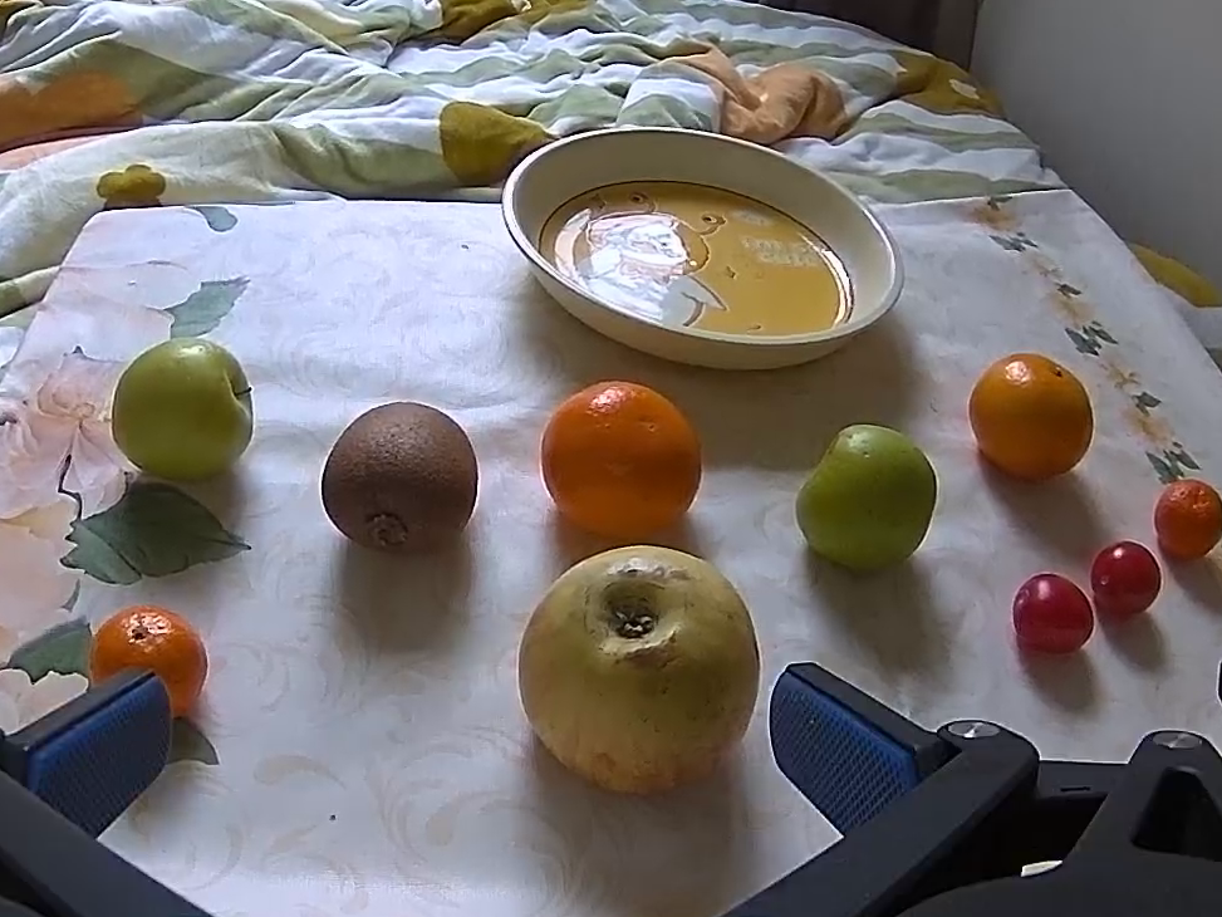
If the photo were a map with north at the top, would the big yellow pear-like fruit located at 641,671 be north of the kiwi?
no
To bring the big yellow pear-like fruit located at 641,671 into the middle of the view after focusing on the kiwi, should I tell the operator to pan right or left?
right
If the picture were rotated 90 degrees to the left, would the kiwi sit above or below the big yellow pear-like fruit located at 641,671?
below
